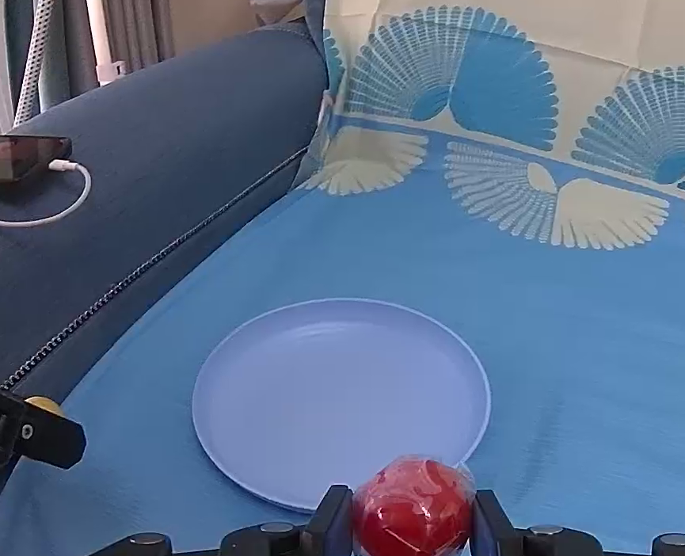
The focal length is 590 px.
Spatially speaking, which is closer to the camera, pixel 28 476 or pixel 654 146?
pixel 28 476

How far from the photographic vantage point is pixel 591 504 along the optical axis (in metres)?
0.325

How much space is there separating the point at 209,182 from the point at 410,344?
10.42 inches

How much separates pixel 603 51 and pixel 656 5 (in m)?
0.089

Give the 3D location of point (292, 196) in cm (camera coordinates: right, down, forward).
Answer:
(-5.8, -9.4, 67.8)

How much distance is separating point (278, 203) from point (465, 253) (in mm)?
219

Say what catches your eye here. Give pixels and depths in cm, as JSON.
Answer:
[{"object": "wrapped red fruit", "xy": [412, 515], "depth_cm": 11.7}]

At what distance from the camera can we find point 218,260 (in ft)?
1.833

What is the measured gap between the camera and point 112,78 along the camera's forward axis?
880 millimetres

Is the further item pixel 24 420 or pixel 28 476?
pixel 28 476

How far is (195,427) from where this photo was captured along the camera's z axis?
39.1cm

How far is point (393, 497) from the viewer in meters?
0.120

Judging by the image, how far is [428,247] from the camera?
0.584 metres

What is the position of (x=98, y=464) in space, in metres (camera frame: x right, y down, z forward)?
(-0.169, 0.120, 0.365)

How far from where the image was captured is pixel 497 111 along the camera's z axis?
27.23 inches

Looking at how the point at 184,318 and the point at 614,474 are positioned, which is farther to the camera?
the point at 184,318

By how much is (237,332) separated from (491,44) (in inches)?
18.41

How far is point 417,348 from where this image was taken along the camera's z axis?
17.50 inches
